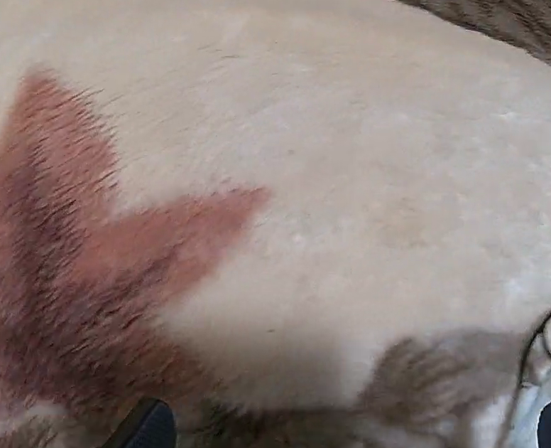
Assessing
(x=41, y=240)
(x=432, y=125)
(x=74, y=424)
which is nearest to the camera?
(x=74, y=424)

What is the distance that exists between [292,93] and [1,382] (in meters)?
0.155

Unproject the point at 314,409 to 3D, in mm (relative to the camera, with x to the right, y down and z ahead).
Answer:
(11, 61, 135)

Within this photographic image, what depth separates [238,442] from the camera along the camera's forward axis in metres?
0.130

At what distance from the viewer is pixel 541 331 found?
0.499 ft

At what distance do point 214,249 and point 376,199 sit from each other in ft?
0.208

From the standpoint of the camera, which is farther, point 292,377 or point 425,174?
point 425,174

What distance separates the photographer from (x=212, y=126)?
170 millimetres

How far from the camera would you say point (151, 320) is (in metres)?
0.146

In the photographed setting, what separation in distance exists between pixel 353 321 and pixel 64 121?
0.466 feet

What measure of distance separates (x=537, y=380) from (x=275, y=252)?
4.60 inches

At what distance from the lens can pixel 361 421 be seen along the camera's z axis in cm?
13.4

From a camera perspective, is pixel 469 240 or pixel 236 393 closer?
pixel 236 393

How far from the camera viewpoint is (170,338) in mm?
144

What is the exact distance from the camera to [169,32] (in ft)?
0.612

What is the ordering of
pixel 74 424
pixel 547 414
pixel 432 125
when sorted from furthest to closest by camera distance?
1. pixel 432 125
2. pixel 74 424
3. pixel 547 414

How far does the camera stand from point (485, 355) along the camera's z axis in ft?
0.482

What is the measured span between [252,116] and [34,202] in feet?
0.305

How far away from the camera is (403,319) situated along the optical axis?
0.490 ft

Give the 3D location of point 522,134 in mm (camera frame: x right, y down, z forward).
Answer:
(112, -45, 179)

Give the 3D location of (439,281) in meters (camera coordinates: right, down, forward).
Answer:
(0.061, 0.021, 0.155)

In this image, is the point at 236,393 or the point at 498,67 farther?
the point at 498,67

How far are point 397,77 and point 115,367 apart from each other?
6.39 inches
